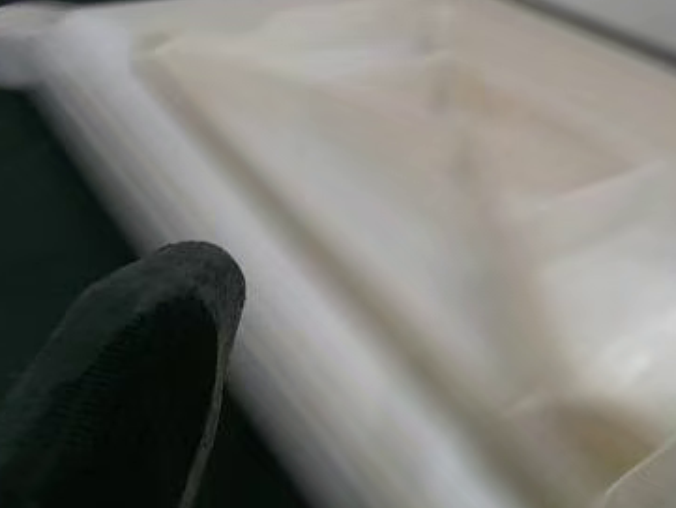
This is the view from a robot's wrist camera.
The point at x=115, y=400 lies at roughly 7.1 centimeters from the camera.
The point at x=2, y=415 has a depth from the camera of 6.7 centimeters.
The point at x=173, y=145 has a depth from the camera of 33.5 centimeters.
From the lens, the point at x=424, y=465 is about 21.0 centimeters away.
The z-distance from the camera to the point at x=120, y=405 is 7.1 centimeters.
